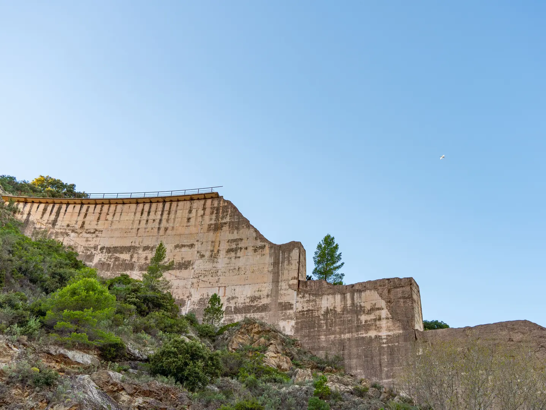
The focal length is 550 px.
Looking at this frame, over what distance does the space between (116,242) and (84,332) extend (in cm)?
2222

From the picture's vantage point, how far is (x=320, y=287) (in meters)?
35.5

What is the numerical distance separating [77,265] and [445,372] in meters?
24.7

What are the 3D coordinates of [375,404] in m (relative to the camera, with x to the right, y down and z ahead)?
(4.76, 9.22, 25.21)

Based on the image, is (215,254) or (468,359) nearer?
(468,359)

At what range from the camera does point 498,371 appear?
2206 centimetres

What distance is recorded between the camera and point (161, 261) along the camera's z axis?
127 feet

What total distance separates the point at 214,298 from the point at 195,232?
802 centimetres

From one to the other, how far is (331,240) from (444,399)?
72.0 ft

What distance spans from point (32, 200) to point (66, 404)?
107ft

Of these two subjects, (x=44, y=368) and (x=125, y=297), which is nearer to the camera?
(x=44, y=368)

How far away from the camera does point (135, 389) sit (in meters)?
20.1

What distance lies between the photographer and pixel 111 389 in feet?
63.6

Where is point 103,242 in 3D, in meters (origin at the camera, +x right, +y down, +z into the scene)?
(-13.20, 2.92, 43.62)

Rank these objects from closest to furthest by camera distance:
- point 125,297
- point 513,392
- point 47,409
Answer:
point 47,409, point 513,392, point 125,297

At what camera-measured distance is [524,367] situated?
2226cm

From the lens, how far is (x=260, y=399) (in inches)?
895

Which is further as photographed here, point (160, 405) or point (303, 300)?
point (303, 300)

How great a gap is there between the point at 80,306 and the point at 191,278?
56.4 feet

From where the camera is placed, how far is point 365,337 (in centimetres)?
3212

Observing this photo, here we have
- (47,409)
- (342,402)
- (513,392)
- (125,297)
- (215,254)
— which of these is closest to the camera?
(47,409)

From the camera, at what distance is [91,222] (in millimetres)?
44887

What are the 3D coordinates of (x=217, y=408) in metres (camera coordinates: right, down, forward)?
(-2.09, 7.71, 20.93)
